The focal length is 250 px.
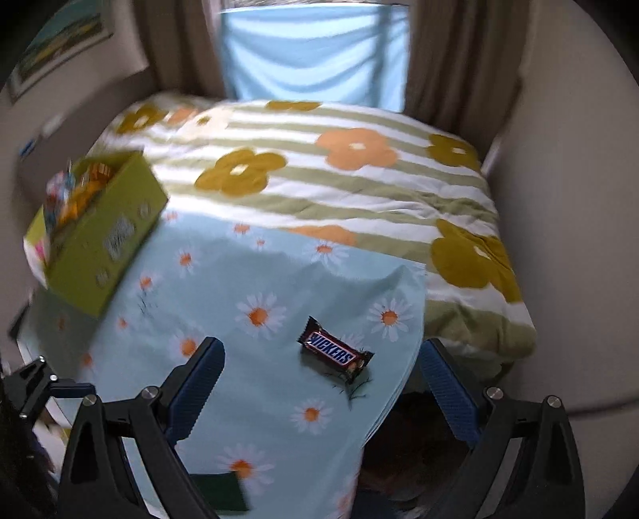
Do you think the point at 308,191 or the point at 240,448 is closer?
the point at 240,448

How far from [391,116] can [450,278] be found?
2.691 feet

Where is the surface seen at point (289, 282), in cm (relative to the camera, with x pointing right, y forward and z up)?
(-3.8, 30.1, -1.2)

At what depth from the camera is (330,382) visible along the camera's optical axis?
9.40 inches

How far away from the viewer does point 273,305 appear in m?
0.285

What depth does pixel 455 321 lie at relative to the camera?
0.410 meters

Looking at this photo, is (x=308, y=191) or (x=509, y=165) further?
(x=509, y=165)

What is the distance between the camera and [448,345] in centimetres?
40.5

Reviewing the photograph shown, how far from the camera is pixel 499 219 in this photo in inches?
31.23

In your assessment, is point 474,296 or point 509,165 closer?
point 474,296

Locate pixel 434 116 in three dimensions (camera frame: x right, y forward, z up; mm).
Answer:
(563, 928, 770)

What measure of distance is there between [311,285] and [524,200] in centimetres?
85.0

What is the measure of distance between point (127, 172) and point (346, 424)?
428mm

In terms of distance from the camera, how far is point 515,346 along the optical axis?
0.345 metres

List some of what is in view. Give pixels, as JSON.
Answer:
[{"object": "open yellow-green cardboard box", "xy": [108, 240]}]

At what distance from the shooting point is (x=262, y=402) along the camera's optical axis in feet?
0.742

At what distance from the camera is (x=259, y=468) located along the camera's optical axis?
186 millimetres

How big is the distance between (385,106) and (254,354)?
1.414m
